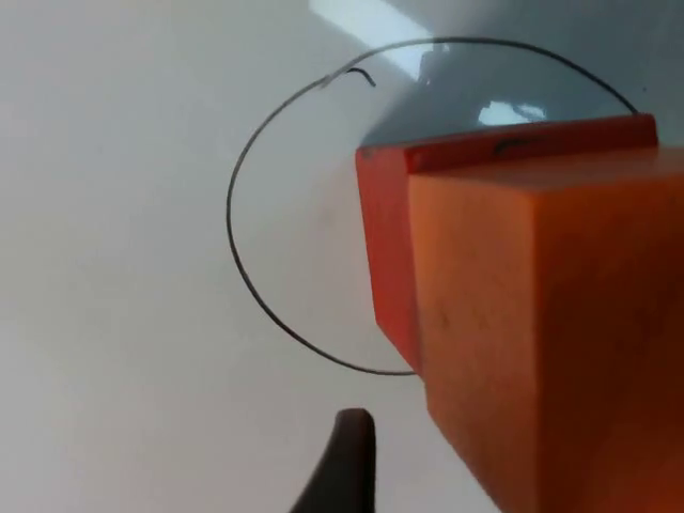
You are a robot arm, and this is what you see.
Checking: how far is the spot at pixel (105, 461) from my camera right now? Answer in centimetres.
It's roughly 17.9 cm from the lens.
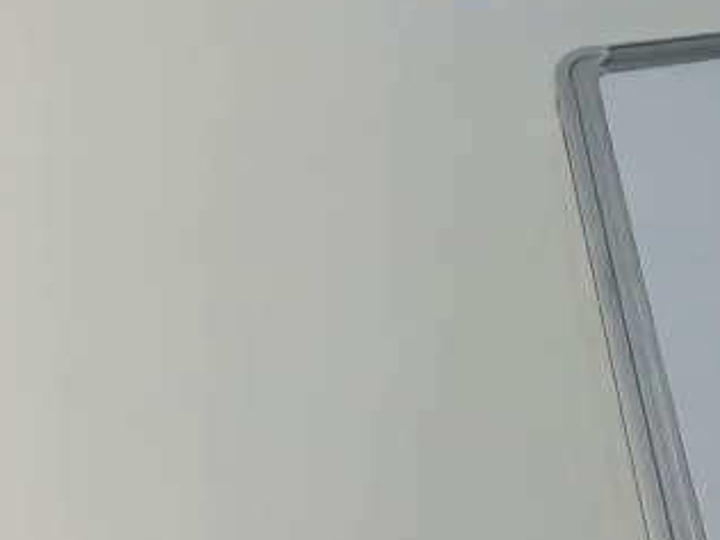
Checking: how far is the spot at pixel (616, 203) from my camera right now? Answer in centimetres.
It's roughly 54.5 cm from the lens.
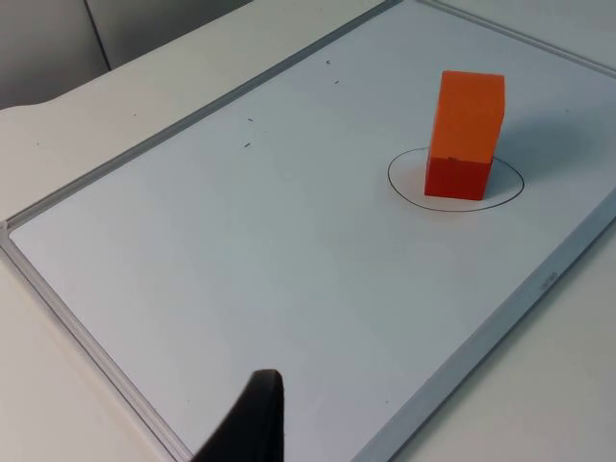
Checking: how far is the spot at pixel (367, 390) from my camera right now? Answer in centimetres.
It's roughly 41.6 cm from the lens.
